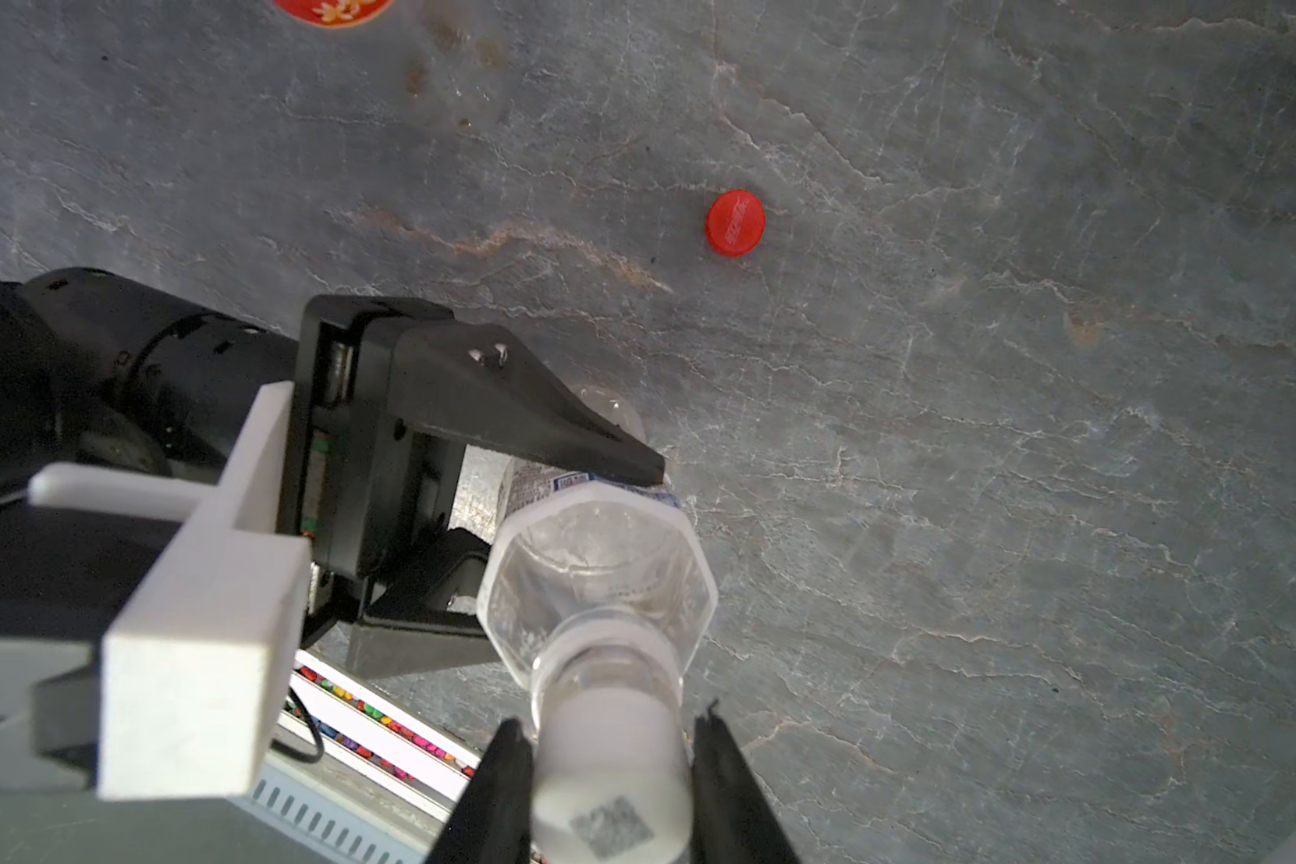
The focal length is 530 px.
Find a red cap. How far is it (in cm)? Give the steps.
Location: (737, 216)
Opposite edges: (706, 223), (765, 223)
Span in pixels = 765 − 706 = 59 px
True span ≈ 2.9 cm
Depth = focal length × true span / span in pixels = 530 × 2.9 / 59 = 26.1 cm
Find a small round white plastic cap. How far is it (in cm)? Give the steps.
Location: (612, 801)
Opposite edges: (534, 786), (689, 786)
Span in pixels = 689 − 534 = 155 px
True span ≈ 2.5 cm
Depth = focal length × true span / span in pixels = 530 × 2.5 / 155 = 8.5 cm
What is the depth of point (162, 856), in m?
0.38
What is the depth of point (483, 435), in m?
0.14
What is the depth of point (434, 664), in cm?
16.7
